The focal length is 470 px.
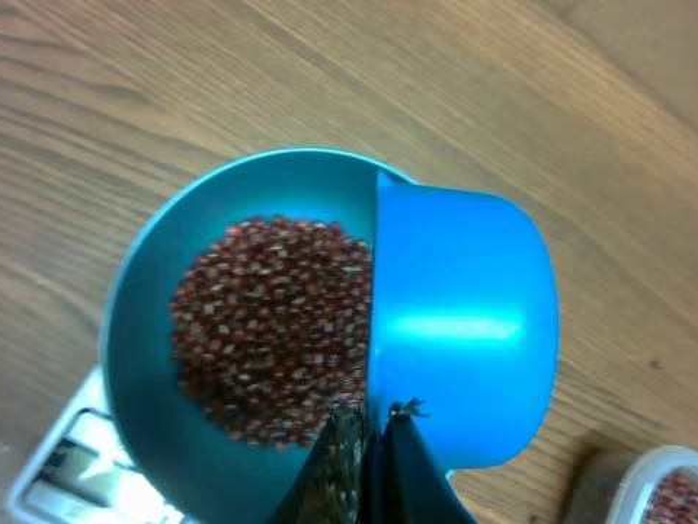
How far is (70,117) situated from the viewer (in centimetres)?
28.1

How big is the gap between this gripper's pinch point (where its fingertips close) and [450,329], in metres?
0.025

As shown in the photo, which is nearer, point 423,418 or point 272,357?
point 423,418

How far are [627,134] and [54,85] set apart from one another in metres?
0.415

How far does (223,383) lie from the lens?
0.760ft

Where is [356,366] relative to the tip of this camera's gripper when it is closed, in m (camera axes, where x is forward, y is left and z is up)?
(0.159, 0.002, -0.021)

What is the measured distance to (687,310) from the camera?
0.376 meters

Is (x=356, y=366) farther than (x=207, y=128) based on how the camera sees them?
No

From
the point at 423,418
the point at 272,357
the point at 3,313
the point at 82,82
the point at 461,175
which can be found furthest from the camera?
the point at 461,175

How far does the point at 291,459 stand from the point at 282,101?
217mm

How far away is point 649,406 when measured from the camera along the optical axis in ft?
1.171

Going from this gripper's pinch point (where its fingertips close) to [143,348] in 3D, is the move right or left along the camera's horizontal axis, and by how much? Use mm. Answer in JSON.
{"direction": "left", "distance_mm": 93}

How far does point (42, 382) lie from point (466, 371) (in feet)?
0.835

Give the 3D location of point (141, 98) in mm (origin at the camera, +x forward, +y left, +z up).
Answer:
(291, 124, 98)

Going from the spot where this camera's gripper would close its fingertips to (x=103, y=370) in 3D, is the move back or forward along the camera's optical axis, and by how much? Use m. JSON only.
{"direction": "forward", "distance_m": 0.085}

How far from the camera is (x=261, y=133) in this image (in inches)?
12.05

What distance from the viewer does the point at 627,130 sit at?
0.380 meters

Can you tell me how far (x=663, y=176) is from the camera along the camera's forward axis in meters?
0.385

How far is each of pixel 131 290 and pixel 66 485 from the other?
128 millimetres

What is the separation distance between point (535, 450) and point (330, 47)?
12.52 inches

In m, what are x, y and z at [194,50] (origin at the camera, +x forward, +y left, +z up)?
(0.302, 0.097, 0.133)

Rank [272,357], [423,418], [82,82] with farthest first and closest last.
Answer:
[82,82] > [272,357] > [423,418]

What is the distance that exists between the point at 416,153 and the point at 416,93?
0.045 meters

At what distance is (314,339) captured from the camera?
249 mm

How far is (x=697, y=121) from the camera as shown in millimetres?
397

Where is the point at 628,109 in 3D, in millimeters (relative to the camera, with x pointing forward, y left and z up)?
(382, -238, 129)

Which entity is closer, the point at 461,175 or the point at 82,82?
the point at 82,82
